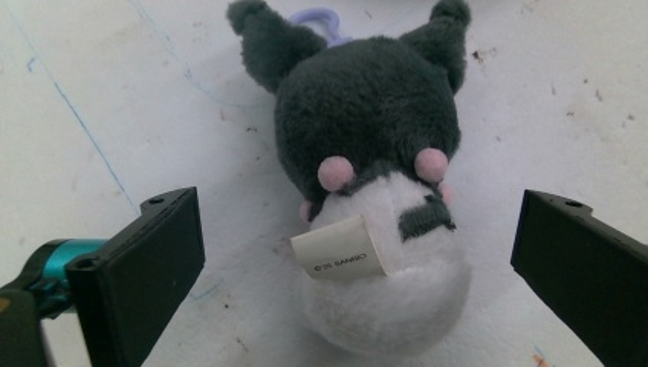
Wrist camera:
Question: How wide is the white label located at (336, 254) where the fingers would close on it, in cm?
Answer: 1.7 centimeters

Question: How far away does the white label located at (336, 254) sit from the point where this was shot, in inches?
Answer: 3.0 inches

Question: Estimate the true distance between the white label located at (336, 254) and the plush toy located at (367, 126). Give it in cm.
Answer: 4.0 centimeters

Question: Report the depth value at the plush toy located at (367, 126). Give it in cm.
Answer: 9.6 centimeters

